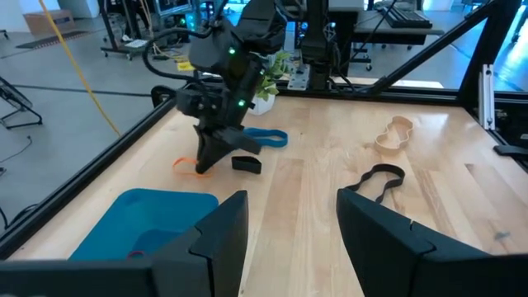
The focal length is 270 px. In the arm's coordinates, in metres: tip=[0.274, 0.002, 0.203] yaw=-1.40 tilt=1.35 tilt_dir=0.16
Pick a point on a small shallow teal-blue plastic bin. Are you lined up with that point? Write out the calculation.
Small shallow teal-blue plastic bin: pixel (151, 214)
Going straight down, the gripper lands: below the image
Gap right in the image ≈ -0.159 m
Gap up in the image ≈ 0.165 m
Image right, in the arm's axes = (cos(yaw), sin(yaw)) = (cos(-1.40), sin(-1.40)) = (0.170, -0.985)
Image up, in the arm's axes = (-sin(yaw), cos(yaw)) = (0.985, 0.170)
Move = gap right × image right + gap up × image up = -0.159 × (0.170, -0.985) + 0.165 × (0.985, 0.170) = (0.135, 0.185) m
New position = tip + move = (0.274, 0.002) + (0.135, 0.185) = (0.409, 0.187) m
Length of the move = √(0.135² + 0.185²) = 0.229 m
Lined up (within 0.02 m)? 0.229 ≥ 0.02, so no
